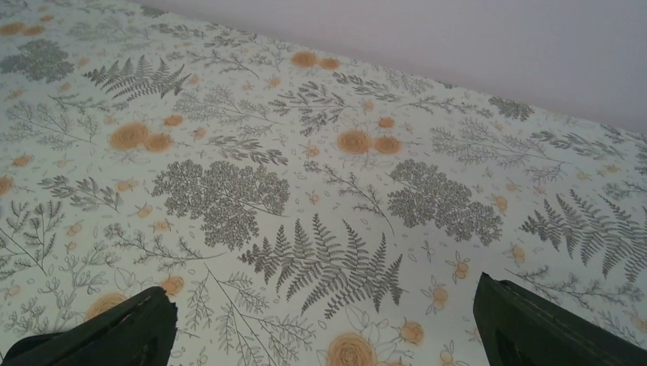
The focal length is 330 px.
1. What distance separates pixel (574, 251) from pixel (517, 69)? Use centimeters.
~23.8 centimeters.
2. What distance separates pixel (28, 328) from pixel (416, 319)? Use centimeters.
~33.5 centimeters.
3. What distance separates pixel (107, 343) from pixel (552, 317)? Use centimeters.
~9.5 centimeters.
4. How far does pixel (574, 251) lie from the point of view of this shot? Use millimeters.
~322 millimeters.
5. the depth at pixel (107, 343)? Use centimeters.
~6.9 centimeters.
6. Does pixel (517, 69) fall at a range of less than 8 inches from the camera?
No.
